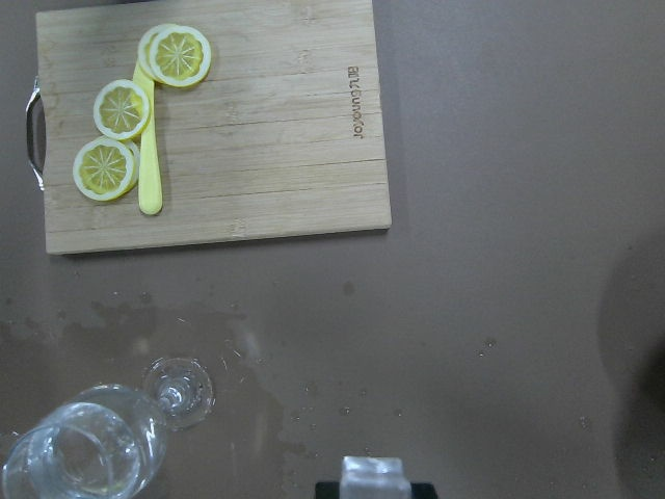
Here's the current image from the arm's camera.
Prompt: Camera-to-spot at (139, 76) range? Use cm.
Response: 45.6 centimetres

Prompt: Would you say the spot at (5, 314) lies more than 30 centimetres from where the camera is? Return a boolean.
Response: true

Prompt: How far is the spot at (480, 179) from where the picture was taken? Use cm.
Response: 46.4 centimetres

